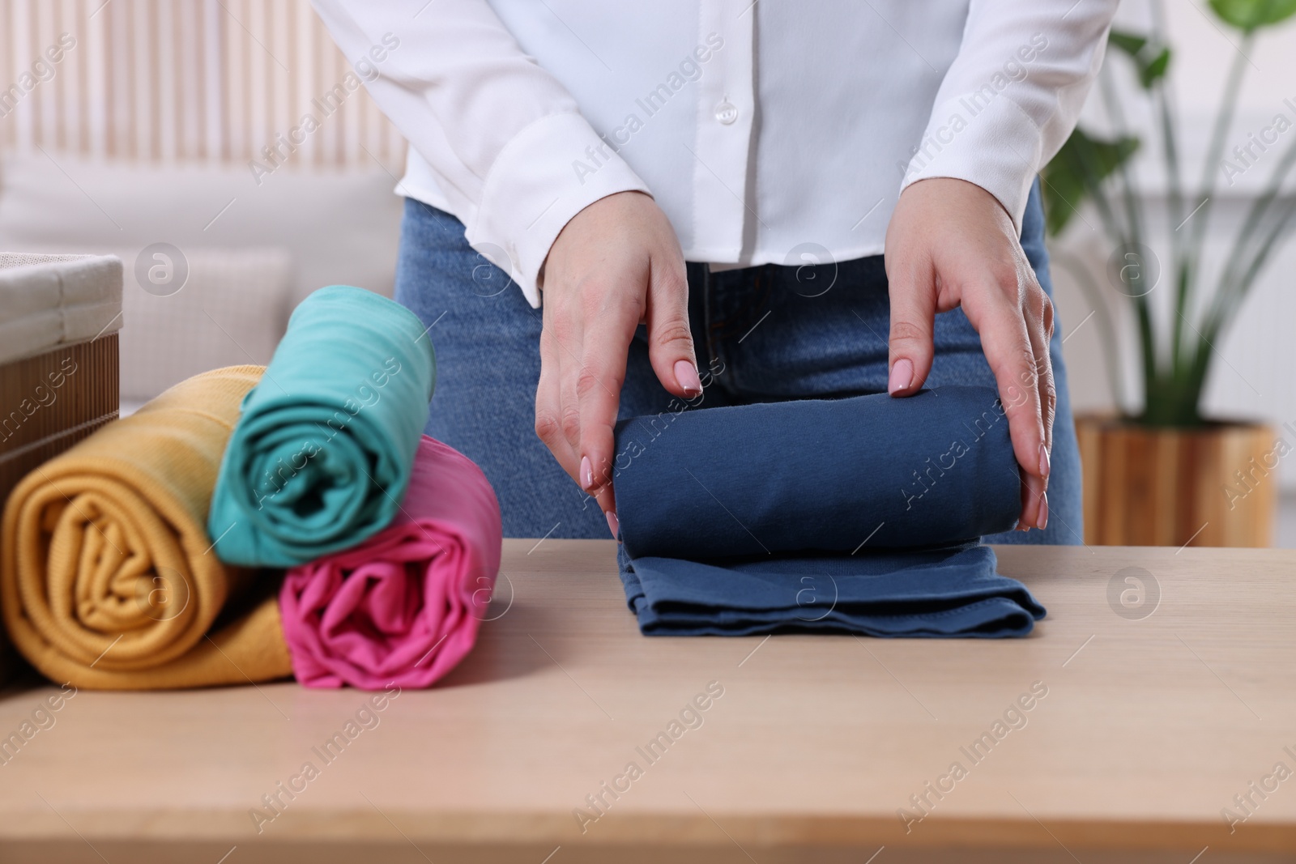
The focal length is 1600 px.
**What's the camera depth reading for the rolled turquoise fabric at (324,433), in m? Number only.**
0.648

**Let me know the depth of the folded navy fabric at (823,516). (in m) Number only.**
0.779

**Which is the closer of the two, the point at (1281,315) or the blue jeans?**
blue jeans

**the depth at the wooden planter, in m? Number only.**
2.157

**quick check: the point at (415,261) or the point at (70,580) closer to cam?**
point at (70,580)

**distance camera the point at (743,314)
(in m) Number only.**
0.994

